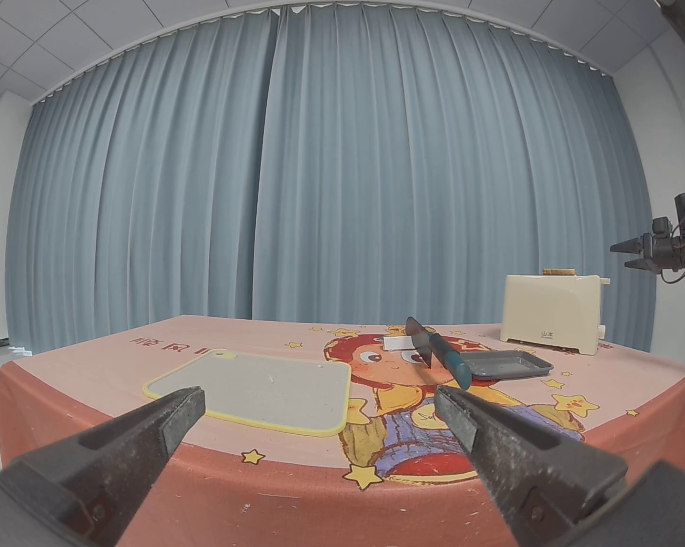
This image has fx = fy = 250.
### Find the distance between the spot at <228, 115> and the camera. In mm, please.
It's roughly 1207 millimeters from the lens.

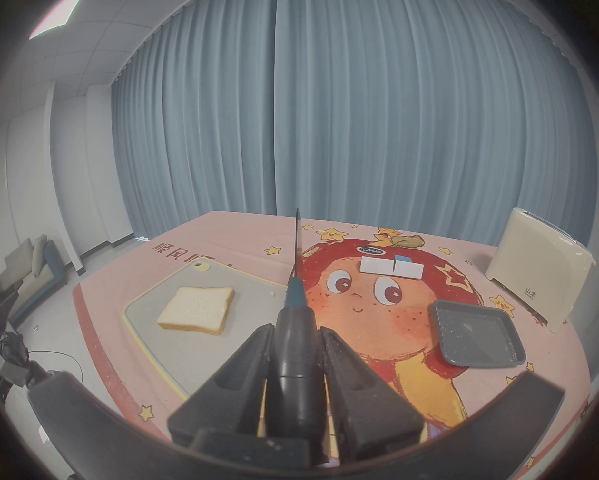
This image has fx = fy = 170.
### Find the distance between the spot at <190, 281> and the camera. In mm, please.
It's roughly 260 millimeters from the lens.

